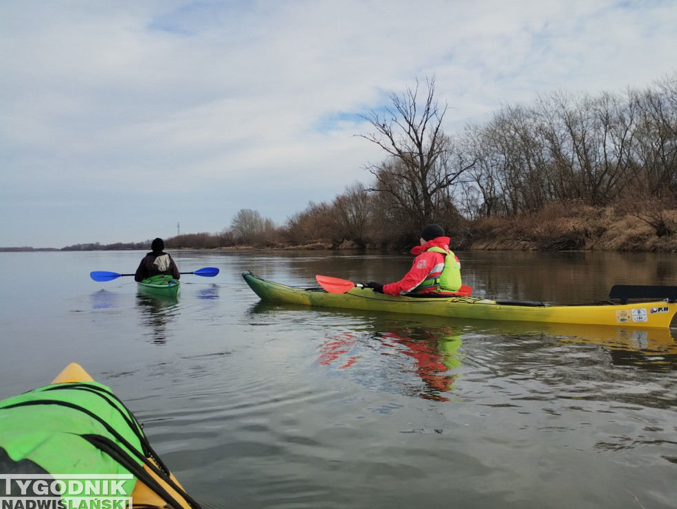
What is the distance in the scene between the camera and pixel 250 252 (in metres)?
51.2

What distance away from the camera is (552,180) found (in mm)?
37346

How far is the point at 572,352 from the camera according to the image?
548cm

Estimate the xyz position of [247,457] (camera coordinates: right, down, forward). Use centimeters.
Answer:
(-56, 124, 301)

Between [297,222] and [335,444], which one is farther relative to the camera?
[297,222]

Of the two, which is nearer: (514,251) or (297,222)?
(514,251)

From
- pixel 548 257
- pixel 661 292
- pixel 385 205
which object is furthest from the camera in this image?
pixel 385 205

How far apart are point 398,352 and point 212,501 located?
3502 millimetres

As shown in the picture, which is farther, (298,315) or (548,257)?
(548,257)

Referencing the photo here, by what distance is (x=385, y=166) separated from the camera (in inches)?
1559

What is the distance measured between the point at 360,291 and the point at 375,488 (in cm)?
620

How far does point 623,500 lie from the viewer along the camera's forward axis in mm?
2451

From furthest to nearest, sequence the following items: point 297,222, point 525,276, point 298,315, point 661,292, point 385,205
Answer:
point 297,222, point 385,205, point 525,276, point 298,315, point 661,292

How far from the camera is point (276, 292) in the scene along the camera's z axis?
1013cm

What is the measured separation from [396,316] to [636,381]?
422 centimetres

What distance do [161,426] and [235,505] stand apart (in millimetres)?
1264

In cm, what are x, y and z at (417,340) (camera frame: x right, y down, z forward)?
(103, 112, 640)

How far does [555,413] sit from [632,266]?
14711mm

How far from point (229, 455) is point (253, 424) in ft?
1.64

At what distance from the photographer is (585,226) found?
96.0 ft

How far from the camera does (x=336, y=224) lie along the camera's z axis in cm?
5078

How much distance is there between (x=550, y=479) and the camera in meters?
2.66

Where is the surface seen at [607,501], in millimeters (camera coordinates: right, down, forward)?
(1349, 1239, 2450)
